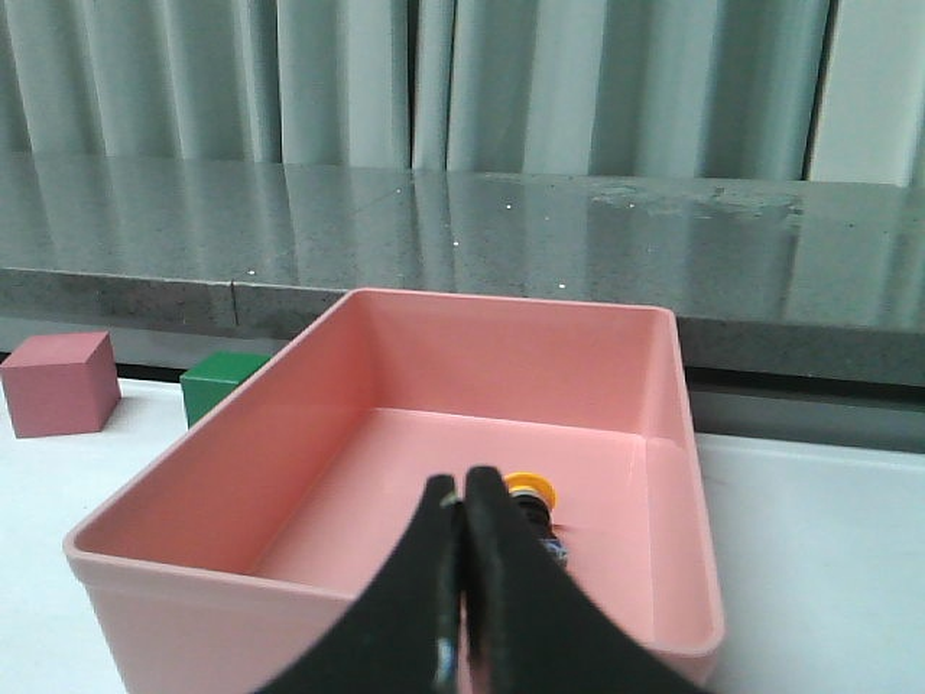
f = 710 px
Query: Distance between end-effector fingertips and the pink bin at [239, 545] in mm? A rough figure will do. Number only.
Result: 303
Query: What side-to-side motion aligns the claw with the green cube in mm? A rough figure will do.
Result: left by 185
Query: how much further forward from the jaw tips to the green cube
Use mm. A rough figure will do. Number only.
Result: 376
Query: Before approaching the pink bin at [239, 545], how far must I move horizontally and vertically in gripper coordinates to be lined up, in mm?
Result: left by 120, down by 170
